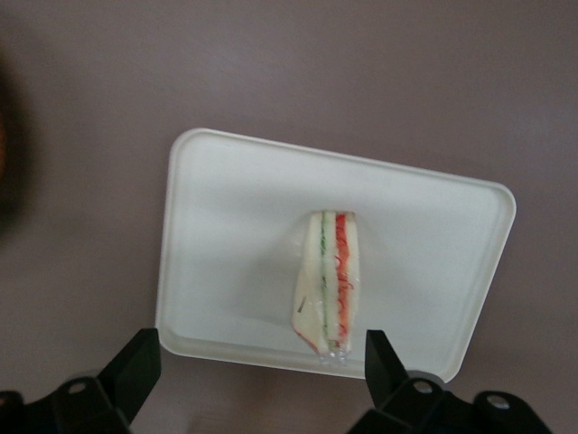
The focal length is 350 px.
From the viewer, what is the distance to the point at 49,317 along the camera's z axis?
0.408 metres

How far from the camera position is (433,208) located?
15.39 inches

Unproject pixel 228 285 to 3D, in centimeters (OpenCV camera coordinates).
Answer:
(-7.2, 7.3, 40.4)

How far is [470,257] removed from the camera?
1.340ft

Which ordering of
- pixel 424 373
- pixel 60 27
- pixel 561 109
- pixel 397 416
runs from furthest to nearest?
pixel 424 373
pixel 561 109
pixel 60 27
pixel 397 416

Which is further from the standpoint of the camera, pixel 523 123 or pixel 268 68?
pixel 523 123

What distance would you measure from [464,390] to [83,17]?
608 mm

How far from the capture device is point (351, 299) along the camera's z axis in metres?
0.338

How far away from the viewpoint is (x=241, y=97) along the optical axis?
1.160 feet

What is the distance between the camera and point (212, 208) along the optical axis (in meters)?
0.380

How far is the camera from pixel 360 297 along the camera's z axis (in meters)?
0.416

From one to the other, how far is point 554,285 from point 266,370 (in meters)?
0.368

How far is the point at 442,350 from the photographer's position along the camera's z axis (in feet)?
1.446

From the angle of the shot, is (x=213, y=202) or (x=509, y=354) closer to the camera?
(x=213, y=202)

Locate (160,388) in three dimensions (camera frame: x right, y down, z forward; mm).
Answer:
(-166, 210, 440)

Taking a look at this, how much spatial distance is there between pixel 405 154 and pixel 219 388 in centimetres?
36.1

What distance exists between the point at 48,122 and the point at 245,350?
32.8 cm

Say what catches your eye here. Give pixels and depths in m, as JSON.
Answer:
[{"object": "triangular sandwich", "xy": [330, 278], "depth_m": 0.348}, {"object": "smooth cream tray", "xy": [226, 235], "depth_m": 0.389}]
